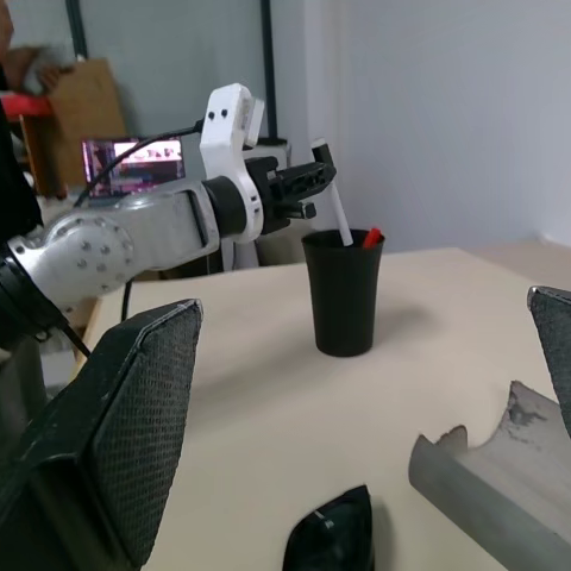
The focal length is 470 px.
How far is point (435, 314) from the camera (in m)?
0.56
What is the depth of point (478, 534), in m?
0.26
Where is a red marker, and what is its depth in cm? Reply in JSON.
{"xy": [374, 237], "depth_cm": 45.8}
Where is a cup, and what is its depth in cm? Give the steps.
Location: (333, 324)
Edges: (311, 293), (376, 293)
Size in pixels = 376 - 311 = 65 px
True size ≈ 6.5 cm
Depth = focal length * true size / size in pixels = 470 * 6.5 / 65 = 47.0 cm
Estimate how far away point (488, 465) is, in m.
0.31
